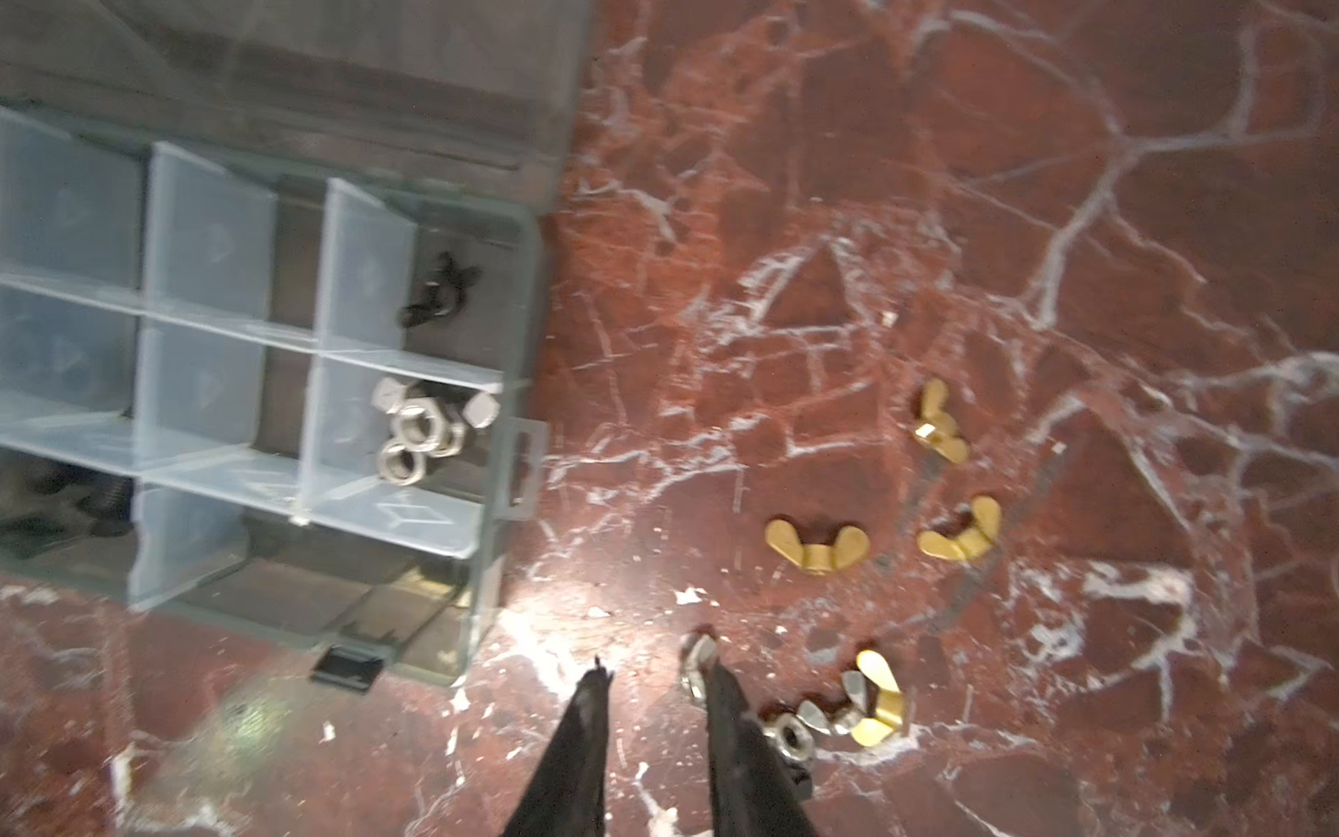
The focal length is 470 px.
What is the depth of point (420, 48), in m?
0.23
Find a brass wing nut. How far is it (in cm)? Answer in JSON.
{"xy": [820, 559], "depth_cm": 22.8}
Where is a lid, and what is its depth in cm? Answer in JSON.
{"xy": [420, 91], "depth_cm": 22.9}
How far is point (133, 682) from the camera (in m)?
0.28
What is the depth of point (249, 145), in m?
0.24
